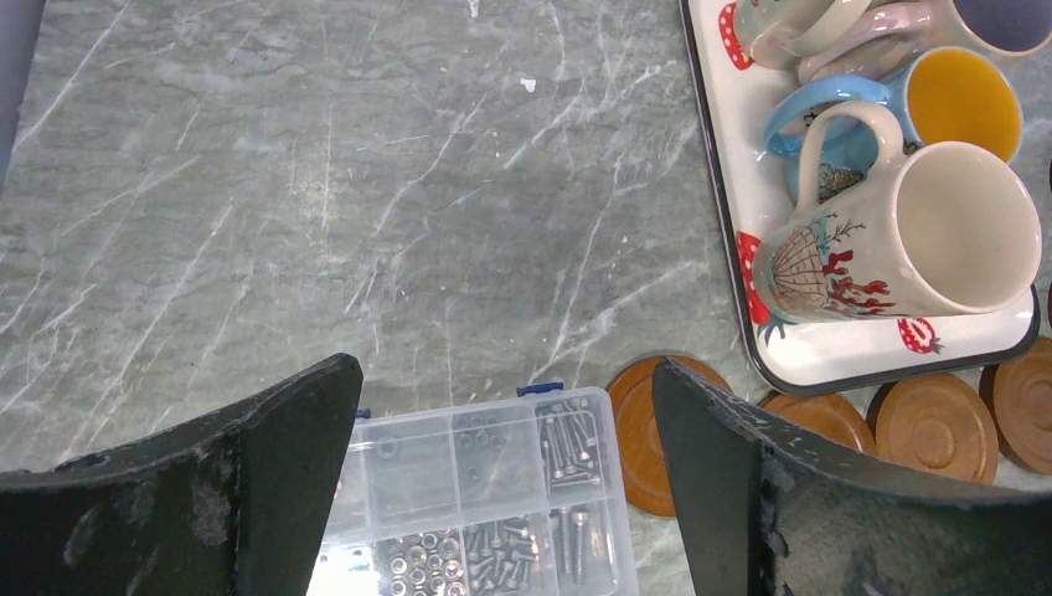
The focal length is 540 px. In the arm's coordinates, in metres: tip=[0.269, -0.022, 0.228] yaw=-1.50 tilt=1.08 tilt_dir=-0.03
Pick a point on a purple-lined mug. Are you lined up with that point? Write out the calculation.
Purple-lined mug: at (1002, 27)
Going straight down, the gripper lands at: (454, 386)
Error right in the picture ≈ 0.326 m
Error up in the picture ≈ 0.223 m
Picture right, in the arm's axes = (cos(yaw), sin(yaw)) = (cos(-1.50), sin(-1.50)) = (0.071, -0.997)
Picture up, in the arm's axes = (-sin(yaw), cos(yaw)) = (0.997, 0.071)
Move = error right × picture right + error up × picture up = 0.326 × (0.071, -0.997) + 0.223 × (0.997, 0.071) = (0.245, -0.309) m
New position = tip + move = (0.269, -0.022) + (0.245, -0.309) = (0.514, -0.331) m
Length of the move = √(0.245² + (-0.309)²) = 0.394 m
Lined up (within 0.02 m)? 0.394 ≥ 0.02, so no
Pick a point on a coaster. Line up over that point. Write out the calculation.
Coaster: at (929, 416)
Going straight down, the gripper lands at: (454, 386)
Error right in the picture ≈ 0.366 m
Error up in the picture ≈ -0.019 m
Picture right, in the arm's axes = (cos(yaw), sin(yaw)) = (cos(-1.50), sin(-1.50)) = (0.071, -0.997)
Picture up, in the arm's axes = (-sin(yaw), cos(yaw)) = (0.997, 0.071)
Move = error right × picture right + error up × picture up = 0.366 × (0.071, -0.997) + (-0.019) × (0.997, 0.071) = (0.007, -0.366) m
New position = tip + move = (0.269, -0.022) + (0.007, -0.366) = (0.276, -0.388) m
Length of the move = √(0.007² + (-0.366)²) = 0.366 m
Lined up before moving (within 0.02 m)? 0.366 ≥ 0.02, so no
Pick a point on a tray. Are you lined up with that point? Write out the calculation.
Tray: at (816, 359)
Going straight down, the gripper lands at: (454, 386)
Error right in the picture ≈ 0.271 m
Error up in the picture ≈ 0.024 m
Picture right, in the arm's axes = (cos(yaw), sin(yaw)) = (cos(-1.50), sin(-1.50)) = (0.071, -0.997)
Picture up, in the arm's axes = (-sin(yaw), cos(yaw)) = (0.997, 0.071)
Move = error right × picture right + error up × picture up = 0.271 × (0.071, -0.997) + 0.024 × (0.997, 0.071) = (0.043, -0.268) m
New position = tip + move = (0.269, -0.022) + (0.043, -0.268) = (0.312, -0.290) m
Length of the move = √(0.043² + (-0.268)²) = 0.271 m
Lined up (within 0.02 m)? 0.271 ≥ 0.02, so no
